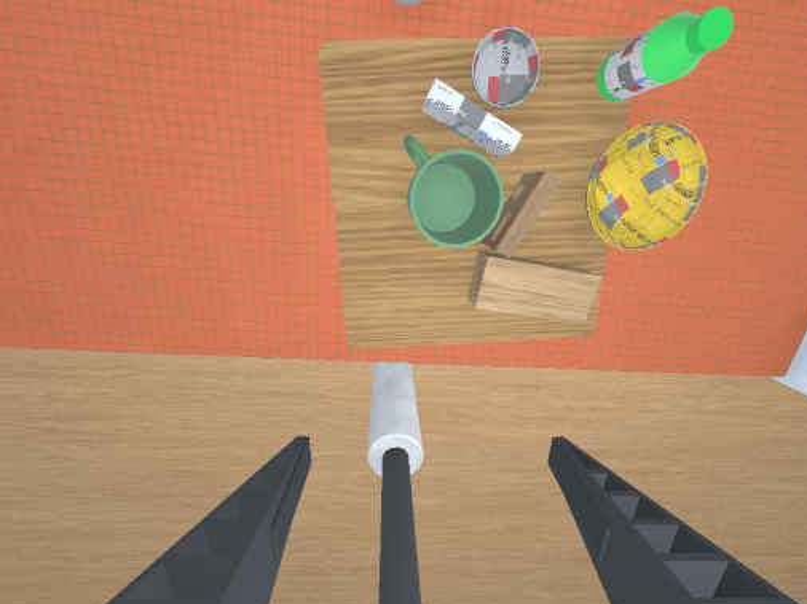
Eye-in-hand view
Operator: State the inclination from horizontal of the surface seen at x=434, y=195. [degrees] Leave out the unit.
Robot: 0
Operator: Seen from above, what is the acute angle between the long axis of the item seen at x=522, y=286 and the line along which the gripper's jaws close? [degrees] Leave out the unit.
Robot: 10
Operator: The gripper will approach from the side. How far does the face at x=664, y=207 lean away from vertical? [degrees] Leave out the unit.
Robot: 48
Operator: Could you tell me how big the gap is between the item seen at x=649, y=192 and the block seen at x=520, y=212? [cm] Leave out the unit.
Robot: 4.3
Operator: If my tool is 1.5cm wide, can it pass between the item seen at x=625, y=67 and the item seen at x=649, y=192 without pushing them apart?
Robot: Yep
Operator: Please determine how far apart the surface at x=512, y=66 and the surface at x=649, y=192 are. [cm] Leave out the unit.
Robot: 24.0
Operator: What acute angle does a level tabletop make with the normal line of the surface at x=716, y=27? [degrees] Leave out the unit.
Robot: 90
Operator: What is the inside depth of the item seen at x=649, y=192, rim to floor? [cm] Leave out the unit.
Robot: 4.0
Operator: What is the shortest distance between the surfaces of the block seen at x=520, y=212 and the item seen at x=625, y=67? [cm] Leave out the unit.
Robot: 12.0
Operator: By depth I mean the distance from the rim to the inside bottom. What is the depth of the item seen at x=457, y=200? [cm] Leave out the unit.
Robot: 9.4
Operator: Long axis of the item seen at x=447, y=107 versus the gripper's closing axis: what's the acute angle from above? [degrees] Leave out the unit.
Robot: 27
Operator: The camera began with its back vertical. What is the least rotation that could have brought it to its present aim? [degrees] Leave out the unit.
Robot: 72
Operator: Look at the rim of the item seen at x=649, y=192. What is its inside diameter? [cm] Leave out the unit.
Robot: 14.2
